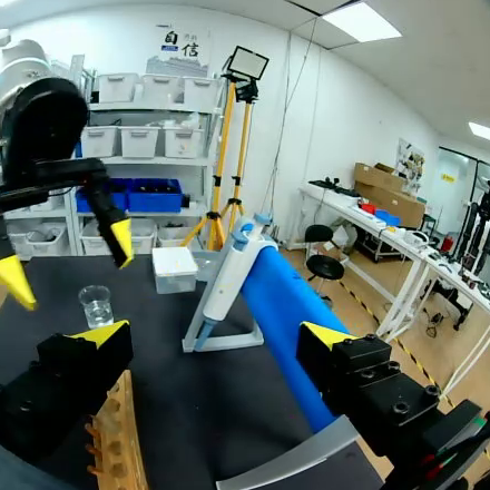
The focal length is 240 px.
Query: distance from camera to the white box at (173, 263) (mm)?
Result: Roughly 590 mm from the viewpoint.
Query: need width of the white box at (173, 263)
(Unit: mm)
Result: 102 mm or so.
